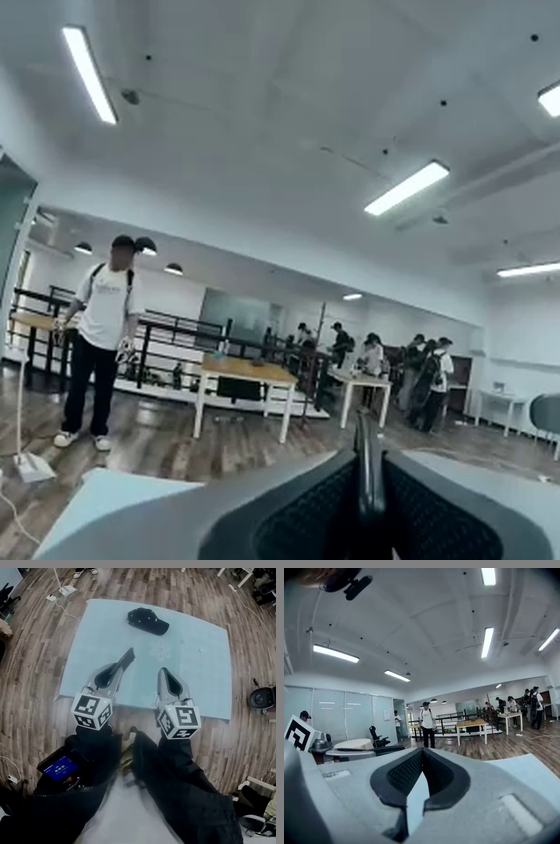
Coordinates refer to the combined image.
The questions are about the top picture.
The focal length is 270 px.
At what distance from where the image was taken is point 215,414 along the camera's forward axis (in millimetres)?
3169

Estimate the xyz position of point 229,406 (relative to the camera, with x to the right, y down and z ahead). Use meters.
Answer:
(-0.718, 1.638, 3.450)

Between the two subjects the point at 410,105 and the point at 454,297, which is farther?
the point at 454,297

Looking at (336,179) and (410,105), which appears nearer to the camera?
(410,105)

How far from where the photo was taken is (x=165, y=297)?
753.2 cm

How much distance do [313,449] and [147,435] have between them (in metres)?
1.625

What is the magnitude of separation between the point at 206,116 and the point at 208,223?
52.93 inches

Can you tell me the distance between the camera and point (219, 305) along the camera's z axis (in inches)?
309.29

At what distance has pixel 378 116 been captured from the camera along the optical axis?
2530 millimetres

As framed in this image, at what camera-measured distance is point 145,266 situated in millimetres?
7527

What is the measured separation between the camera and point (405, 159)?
2.929 metres

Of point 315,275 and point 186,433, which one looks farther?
point 315,275

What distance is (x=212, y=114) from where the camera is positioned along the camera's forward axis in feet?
10.816

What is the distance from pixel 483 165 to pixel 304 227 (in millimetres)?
2516

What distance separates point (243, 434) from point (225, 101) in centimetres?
367.6

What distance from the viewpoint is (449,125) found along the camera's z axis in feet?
7.255

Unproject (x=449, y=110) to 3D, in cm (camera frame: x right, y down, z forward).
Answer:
(145.7, -168.8, 207.3)

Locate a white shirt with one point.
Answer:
[98,340]
